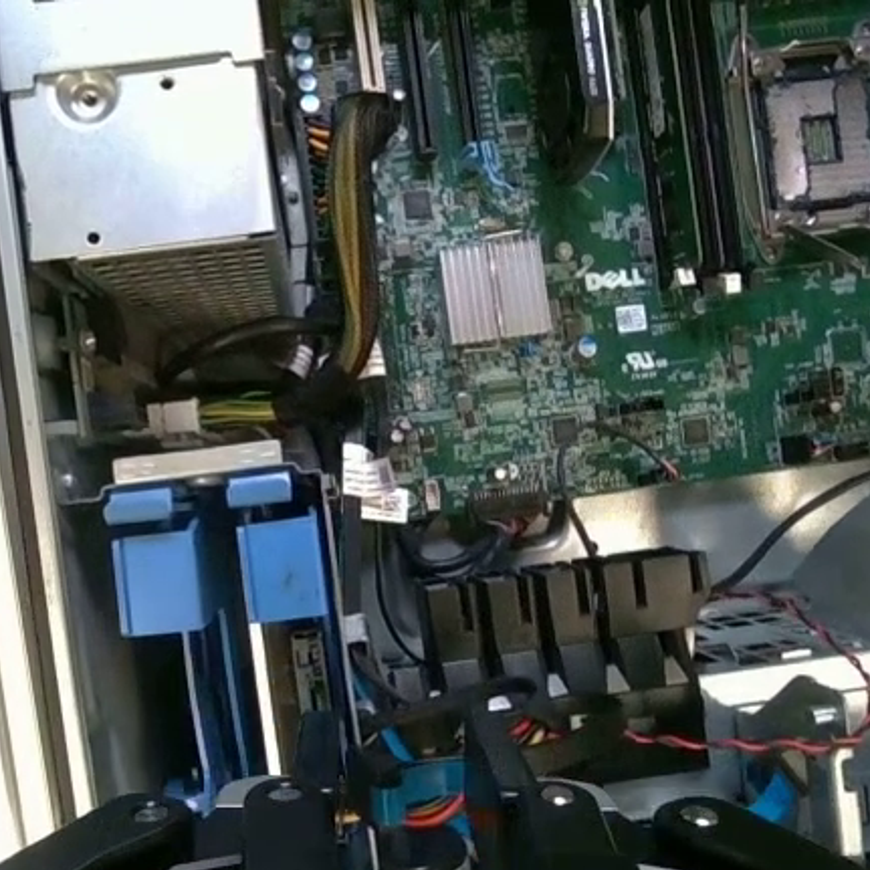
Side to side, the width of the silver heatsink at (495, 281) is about 4 centimetres.
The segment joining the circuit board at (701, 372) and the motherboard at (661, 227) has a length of 7 centimetres.
